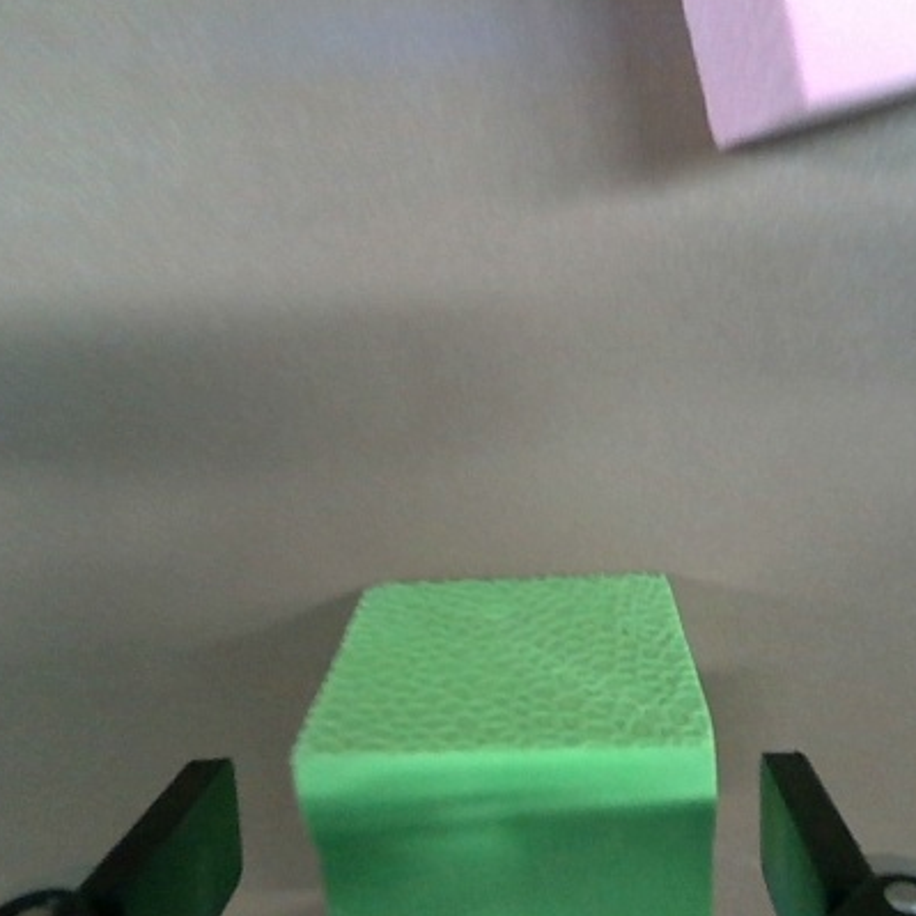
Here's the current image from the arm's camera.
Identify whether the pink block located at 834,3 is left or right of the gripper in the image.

For the pink block located at 834,3, it's right.

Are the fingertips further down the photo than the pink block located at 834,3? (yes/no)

Yes.

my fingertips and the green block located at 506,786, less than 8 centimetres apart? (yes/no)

Yes.

